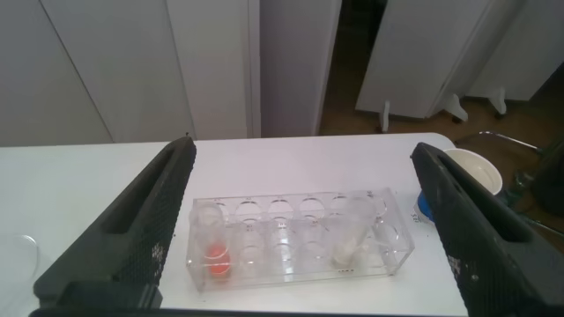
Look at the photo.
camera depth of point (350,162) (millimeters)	466
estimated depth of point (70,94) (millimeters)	1178
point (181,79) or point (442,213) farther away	point (181,79)
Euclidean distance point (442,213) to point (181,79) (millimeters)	1227
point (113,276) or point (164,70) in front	point (113,276)
